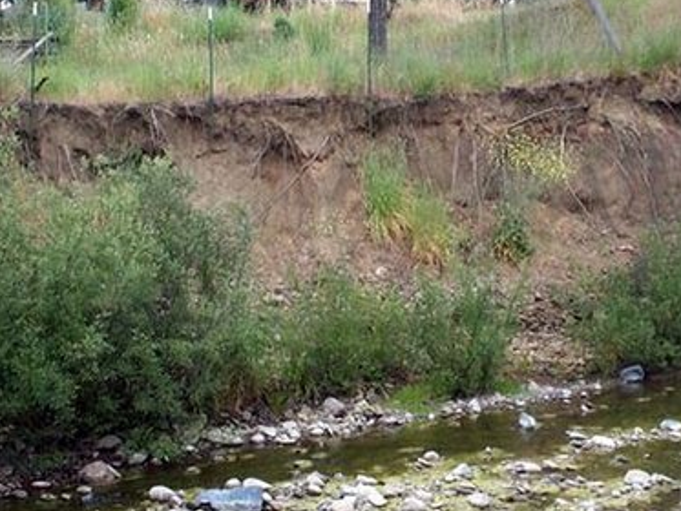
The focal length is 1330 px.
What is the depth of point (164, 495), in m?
11.840
